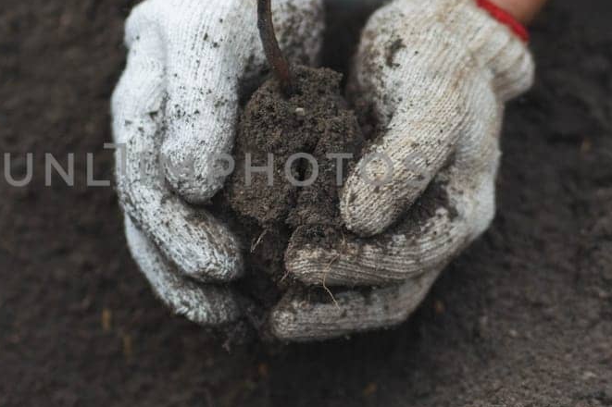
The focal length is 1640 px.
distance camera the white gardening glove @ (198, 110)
68.7 centimetres
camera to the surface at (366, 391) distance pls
74.7 centimetres
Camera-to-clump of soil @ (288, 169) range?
68.2 centimetres
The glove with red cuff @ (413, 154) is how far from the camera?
67.6 centimetres
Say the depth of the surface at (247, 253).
70.0 centimetres
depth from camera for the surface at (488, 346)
72.8 centimetres
